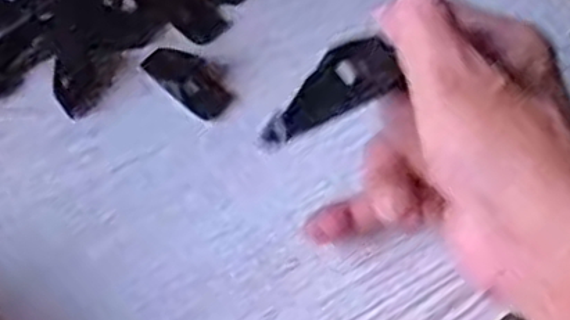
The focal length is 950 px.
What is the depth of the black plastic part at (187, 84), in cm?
42.6
